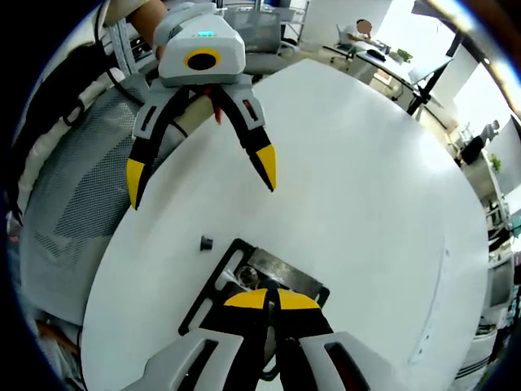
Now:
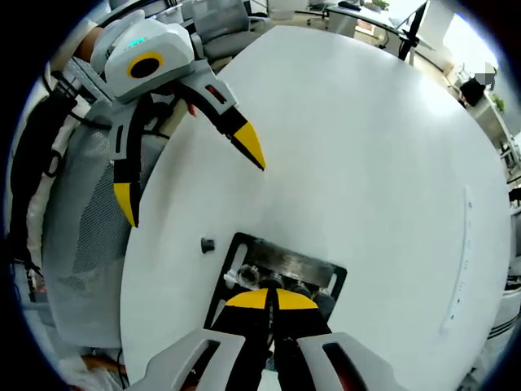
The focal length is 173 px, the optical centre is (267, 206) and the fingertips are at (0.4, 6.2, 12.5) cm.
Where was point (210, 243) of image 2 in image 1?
[209, 242]
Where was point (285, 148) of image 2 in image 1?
[292, 174]
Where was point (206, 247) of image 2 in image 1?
[204, 245]
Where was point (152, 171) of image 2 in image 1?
[163, 162]
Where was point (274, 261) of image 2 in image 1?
[271, 268]
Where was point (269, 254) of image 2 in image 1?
[267, 261]
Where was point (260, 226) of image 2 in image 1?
[258, 237]
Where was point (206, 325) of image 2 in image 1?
[184, 325]
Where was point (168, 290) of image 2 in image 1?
[150, 282]
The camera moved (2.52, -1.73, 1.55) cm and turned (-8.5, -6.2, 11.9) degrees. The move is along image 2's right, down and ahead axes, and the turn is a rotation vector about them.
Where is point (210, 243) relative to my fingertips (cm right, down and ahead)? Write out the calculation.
In image 1: (209, 242)
Lens distortion: small
Corrected for the turn = (209, 242) rotated by (8.5, 6.2, -11.9) degrees = (236, 224)
Disparity in x = 236 - 210 = 26 px
Pixels from centre = 236 - 267 = -31 px
Depth = (focal length * move right - pixels from centre * move ahead) / disparity = (173 * 2.52 - (-31) * 1.55) / 26 = (435.96 - (-48.05)) / 26 = 484.01 / 26 = 18.6 cm
Right of the camera ≈ -6.5 cm
Down from the camera ≈ 4.2 cm
From the fingertips = (right, down, depth) - fingertips = (-6.5, 4.2, 18.6) - (0.4, 6.2, 12.5) = (-6.9, -2.0, 6.1) cm
Would the fingertips close on that exact spot? no
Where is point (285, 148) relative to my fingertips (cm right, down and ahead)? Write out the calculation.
In image 1: (292, 174)
Lens distortion: small
Corrected for the turn = (292, 174) rotated by (8.5, 6.2, -11.9) degrees = (302, 139)
Disparity in x = 302 - 285 = 17 px
Pixels from centre = 302 - 267 = 35 px
Depth = (focal length * move right - pixels from centre * move ahead) / disparity = (173 * 2.52 - 35 * 1.55) / 17 = (435.96 - 54.25) / 17 = 381.71 / 17 = 22.5 cm
Right of the camera ≈ 2.4 cm
Down from the camera ≈ -7.9 cm
From the fingertips = (right, down, depth) - fingertips = (2.4, -7.9, 22.5) - (0.4, 6.2, 12.5) = (2.0, -14.1, 10.0) cm
Would the fingertips close on that exact spot? no
